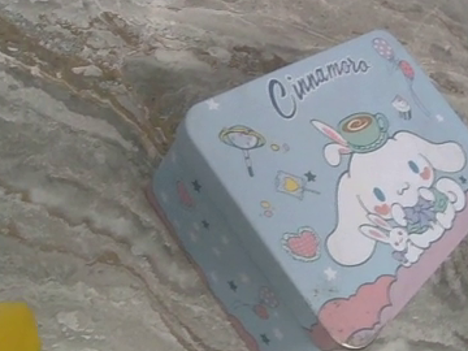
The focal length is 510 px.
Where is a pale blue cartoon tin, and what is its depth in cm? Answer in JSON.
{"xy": [321, 185], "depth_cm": 24.3}
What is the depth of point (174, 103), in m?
0.320
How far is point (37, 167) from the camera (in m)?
0.260
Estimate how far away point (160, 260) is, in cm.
26.6
